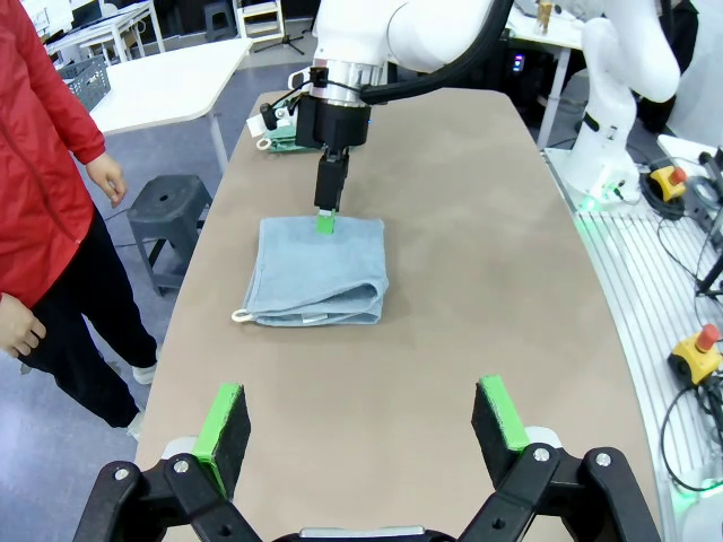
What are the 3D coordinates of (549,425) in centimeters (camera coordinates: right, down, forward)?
(21.1, 16.4, 40.5)

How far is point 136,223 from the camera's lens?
4.391 feet

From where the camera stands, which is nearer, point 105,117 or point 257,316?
point 257,316

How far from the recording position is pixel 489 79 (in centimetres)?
177.5

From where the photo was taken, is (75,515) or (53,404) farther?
(53,404)

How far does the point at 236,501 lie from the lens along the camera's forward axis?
36.5 centimetres

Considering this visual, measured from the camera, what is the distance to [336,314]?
1.664 feet

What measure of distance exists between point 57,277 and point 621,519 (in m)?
0.878

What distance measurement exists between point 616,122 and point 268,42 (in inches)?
155.74

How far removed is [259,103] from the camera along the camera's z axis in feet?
2.897

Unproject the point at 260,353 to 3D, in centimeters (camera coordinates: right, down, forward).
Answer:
(-11.9, 9.0, 47.5)

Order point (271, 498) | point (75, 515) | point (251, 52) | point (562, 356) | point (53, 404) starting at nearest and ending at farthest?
1. point (271, 498)
2. point (562, 356)
3. point (75, 515)
4. point (53, 404)
5. point (251, 52)

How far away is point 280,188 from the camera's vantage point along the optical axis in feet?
2.197

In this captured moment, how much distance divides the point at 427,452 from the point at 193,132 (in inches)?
105.95

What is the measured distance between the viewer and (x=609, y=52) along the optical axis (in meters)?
0.609

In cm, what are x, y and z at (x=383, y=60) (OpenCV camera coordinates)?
(2.7, -25.6, 43.5)

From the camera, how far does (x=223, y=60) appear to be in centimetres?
112.6

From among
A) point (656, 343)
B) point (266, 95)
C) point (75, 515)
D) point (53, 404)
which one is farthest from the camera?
point (53, 404)

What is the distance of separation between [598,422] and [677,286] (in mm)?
515

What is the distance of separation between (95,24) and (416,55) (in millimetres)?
4159

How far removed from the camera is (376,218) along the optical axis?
2.010 ft

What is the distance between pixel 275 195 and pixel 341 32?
31.4 cm

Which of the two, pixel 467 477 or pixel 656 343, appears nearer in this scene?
pixel 467 477
